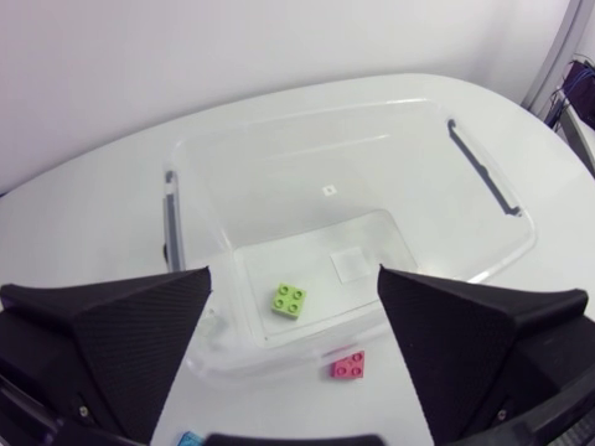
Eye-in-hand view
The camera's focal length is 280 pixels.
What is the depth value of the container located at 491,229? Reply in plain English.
233 mm from the camera.
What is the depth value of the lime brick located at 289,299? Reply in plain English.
305 mm from the camera.
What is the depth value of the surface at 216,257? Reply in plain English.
270 mm from the camera.
